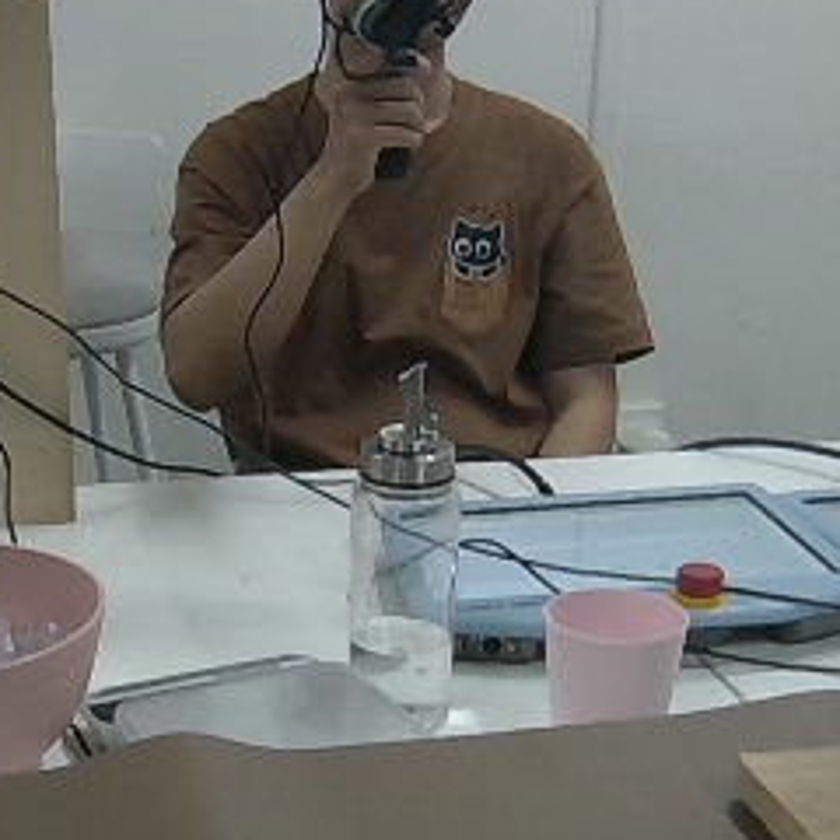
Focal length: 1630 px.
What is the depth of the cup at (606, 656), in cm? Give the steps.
True size: about 6.8 cm
Edges: (547, 656), (680, 656)
Size in pixels = 680 - 547 = 133 px
Distance = focal length * true size / size in pixels = 1630 * 6.8 / 133 = 83.3 cm
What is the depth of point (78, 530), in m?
1.230
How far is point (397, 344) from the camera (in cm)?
161.6
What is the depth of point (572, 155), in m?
1.623
